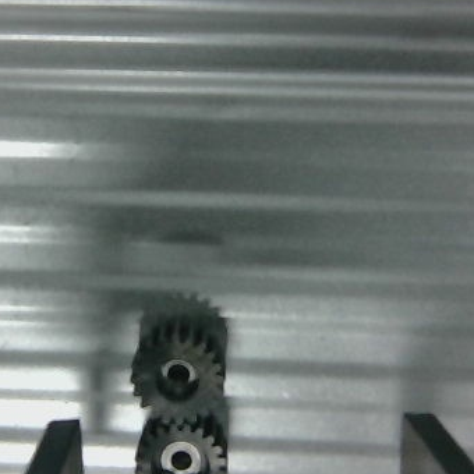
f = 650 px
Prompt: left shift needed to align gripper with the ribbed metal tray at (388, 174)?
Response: No.

